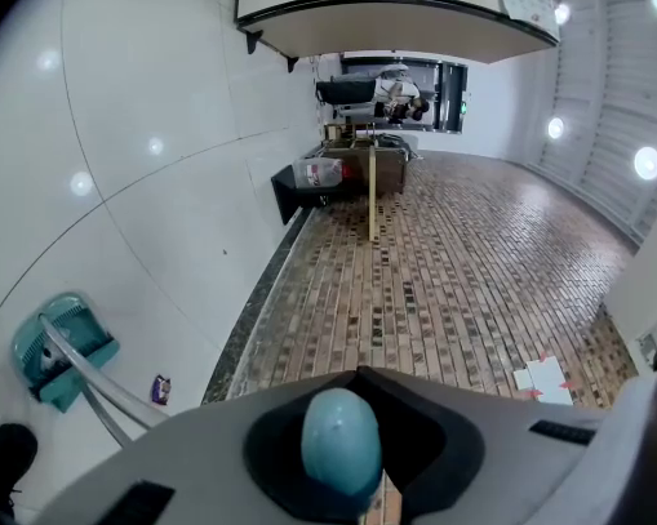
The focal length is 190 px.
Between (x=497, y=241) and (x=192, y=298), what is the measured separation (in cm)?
196.6

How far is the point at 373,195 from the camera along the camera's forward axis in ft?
4.051

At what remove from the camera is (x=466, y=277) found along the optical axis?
0.986 m

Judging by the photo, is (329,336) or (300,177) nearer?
(329,336)

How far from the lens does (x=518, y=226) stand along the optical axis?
1.353m

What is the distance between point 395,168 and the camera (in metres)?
1.690

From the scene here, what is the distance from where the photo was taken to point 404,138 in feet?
12.910

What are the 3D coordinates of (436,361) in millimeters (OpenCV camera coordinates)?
(441, 413, 668)

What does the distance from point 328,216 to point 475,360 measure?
61.43 inches

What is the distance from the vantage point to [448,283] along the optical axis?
38.53 inches

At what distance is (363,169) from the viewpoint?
1.641 meters

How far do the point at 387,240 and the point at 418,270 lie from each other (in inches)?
14.32

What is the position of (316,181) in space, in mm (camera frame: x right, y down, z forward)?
(-109, -697, 1626)

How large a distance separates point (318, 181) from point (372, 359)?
1.439 meters

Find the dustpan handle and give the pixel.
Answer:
(338, 440)

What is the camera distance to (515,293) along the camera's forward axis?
2.701 feet

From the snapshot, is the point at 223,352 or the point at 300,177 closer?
the point at 223,352
